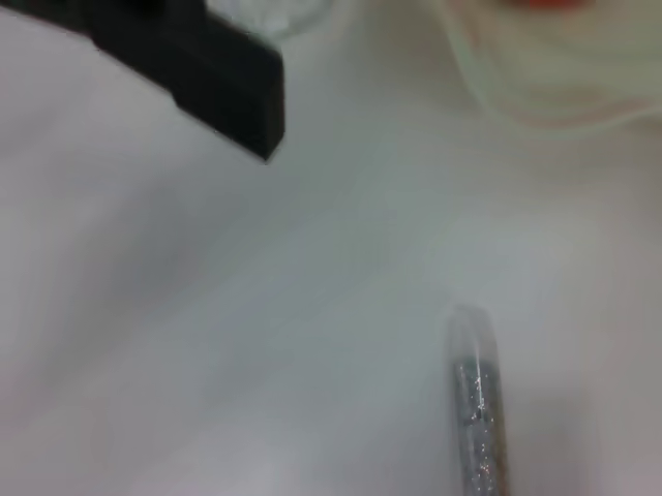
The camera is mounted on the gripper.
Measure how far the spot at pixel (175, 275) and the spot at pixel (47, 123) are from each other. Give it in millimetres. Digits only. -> 87
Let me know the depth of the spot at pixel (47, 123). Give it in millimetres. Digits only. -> 252
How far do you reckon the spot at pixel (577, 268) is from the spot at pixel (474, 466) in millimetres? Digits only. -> 74
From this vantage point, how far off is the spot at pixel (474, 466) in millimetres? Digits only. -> 195
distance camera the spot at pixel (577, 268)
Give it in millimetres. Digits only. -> 213
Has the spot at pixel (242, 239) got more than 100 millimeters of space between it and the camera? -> Yes
